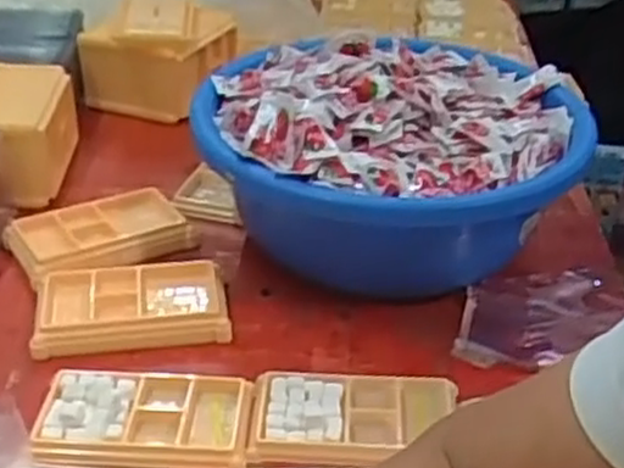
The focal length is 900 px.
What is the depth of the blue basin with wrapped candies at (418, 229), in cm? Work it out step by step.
Edges: (190, 130), (597, 142)
Real size ~ 34.3 cm
Apparent size = sqrt((597 - 190)**2 + (142 - 130)**2) = 407 px
Distance from the camera = focal length * real size / apparent size = 900 * 34.3 / 407 = 75.8 cm
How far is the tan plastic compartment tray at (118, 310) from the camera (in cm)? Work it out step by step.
Edges: (34, 318), (227, 301)
Real size ~ 14.6 cm
Apparent size = sqrt((227 - 34)**2 + (318 - 301)**2) = 194 px
Distance from the camera = focal length * real size / apparent size = 900 * 14.6 / 194 = 67.7 cm
